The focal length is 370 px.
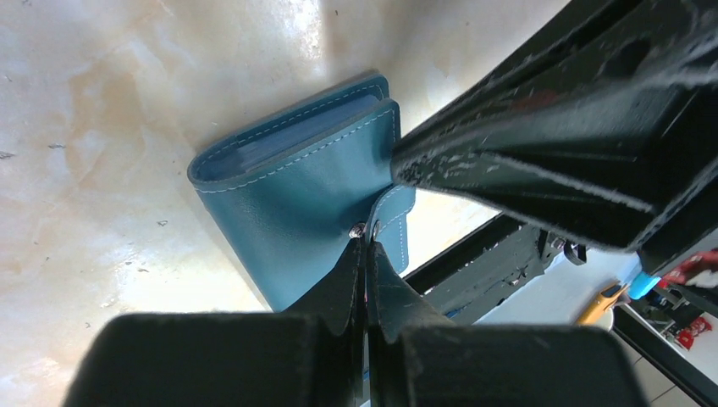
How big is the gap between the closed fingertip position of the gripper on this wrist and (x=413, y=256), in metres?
0.094

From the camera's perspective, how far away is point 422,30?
0.443ft

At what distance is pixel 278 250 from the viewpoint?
0.439 ft

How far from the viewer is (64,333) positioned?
135 mm

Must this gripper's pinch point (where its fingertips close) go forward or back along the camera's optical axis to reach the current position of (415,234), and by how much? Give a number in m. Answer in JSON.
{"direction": "forward", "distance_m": 0.072}

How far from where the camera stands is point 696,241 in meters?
0.087

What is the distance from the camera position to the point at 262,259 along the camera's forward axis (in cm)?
13.5

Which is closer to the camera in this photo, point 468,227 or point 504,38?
point 504,38

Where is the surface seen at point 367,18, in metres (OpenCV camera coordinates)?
(0.001, -0.062, 0.121)

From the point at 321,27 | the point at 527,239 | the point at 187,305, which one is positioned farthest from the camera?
the point at 527,239

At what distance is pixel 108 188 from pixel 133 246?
0.026 metres

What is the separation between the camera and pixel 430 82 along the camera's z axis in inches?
6.03

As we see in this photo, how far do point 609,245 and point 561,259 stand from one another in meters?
0.336

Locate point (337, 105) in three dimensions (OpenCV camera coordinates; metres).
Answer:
(-0.010, -0.035, 0.129)

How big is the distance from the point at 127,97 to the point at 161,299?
0.283ft

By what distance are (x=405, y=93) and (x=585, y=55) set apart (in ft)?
0.253

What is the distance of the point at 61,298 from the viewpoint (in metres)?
0.125

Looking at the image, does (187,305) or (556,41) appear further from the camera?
(187,305)

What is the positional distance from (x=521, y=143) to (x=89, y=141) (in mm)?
122

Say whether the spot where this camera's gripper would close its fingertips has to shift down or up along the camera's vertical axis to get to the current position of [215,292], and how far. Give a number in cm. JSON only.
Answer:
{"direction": "down", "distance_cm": 2.0}

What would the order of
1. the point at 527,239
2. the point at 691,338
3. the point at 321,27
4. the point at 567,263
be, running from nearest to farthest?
1. the point at 321,27
2. the point at 527,239
3. the point at 567,263
4. the point at 691,338

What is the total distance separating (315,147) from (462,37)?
0.080m

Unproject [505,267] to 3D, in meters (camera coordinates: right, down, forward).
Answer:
(0.123, 0.056, 0.322)

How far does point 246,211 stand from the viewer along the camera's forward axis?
11.8 centimetres

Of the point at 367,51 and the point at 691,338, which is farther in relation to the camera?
the point at 691,338

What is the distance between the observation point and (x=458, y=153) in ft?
0.374

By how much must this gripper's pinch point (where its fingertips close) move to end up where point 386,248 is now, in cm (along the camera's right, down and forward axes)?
(1.0, 0.1, 1.9)
